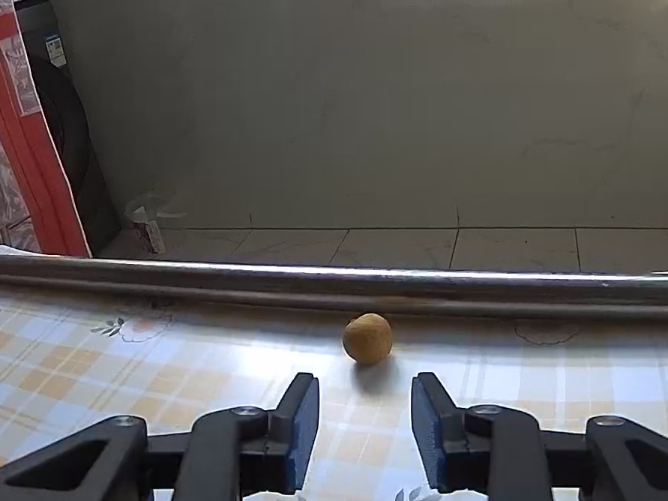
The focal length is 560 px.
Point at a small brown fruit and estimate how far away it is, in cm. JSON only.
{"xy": [369, 336], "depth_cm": 29.7}
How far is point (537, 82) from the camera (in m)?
1.176
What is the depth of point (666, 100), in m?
1.100
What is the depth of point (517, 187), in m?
1.318
